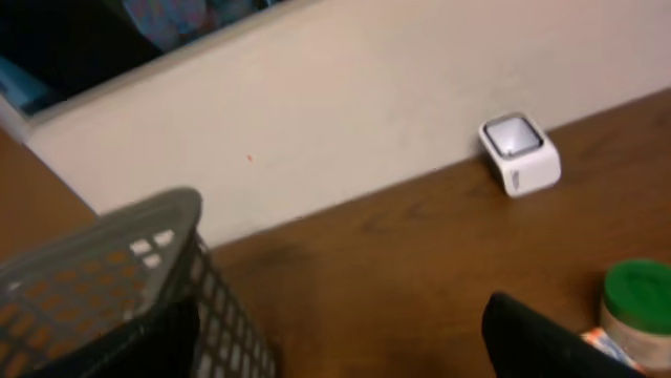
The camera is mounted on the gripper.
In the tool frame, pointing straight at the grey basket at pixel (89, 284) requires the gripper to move down.
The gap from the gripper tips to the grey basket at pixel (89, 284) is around 43.2 cm.
